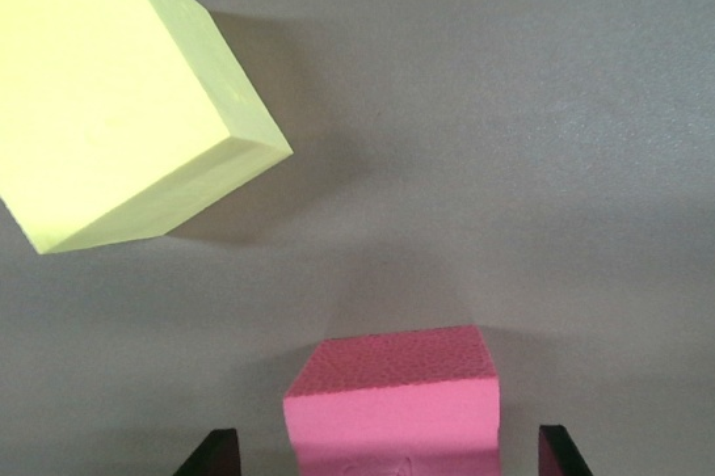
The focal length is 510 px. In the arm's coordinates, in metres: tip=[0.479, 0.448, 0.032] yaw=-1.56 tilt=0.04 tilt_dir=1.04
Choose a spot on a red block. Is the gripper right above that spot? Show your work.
Red block: pixel (400, 447)
Going straight down, the gripper lands at: (389, 435)
Offset right in the image ≈ 0.005 m
Offset up in the image ≈ 0.010 m, after correcting for the viewing angle (in raw pixels, the point is below the landing spot)
Image right, in the arm's axes = (cos(yaw), sin(yaw)) = (cos(-1.56), sin(-1.56)) = (0.011, -1.000)
Image up, in the arm's axes = (-sin(yaw), cos(yaw)) = (1.000, 0.011)
Move = offset right × image right + offset up × image up = 0.005 × (0.011, -1.000) + 0.010 × (1.000, 0.011) = (0.010, -0.005) m
Target = tip + move = (0.479, 0.448) + (0.010, -0.005) = (0.489, 0.443) m
Distance to move = √(0.010² + (-0.005)²) = 0.011 m
Lined up (within 0.02 m)? 0.011 < 0.02, so yes
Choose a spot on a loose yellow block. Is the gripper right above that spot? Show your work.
Loose yellow block: pixel (123, 97)
Going straight down, the gripper lands at: (389, 435)
Offset right in the image ≈ -0.061 m
Offset up in the image ≈ 0.103 m
Image right, in the arm's axes = (cos(yaw), sin(yaw)) = (cos(-1.56), sin(-1.56)) = (0.011, -1.000)
Image up, in the arm's axes = (-sin(yaw), cos(yaw)) = (1.000, 0.011)
Move = offset right × image right + offset up × image up = -0.061 × (0.011, -1.000) + 0.103 × (1.000, 0.011) = (0.102, 0.062) m
Target = tip + move = (0.479, 0.448) + (0.102, 0.062) = (0.581, 0.510) m
Distance to move = √(0.102² + 0.062²) = 0.119 m
Lined up (within 0.02 m)? 0.119 ≥ 0.02, so no
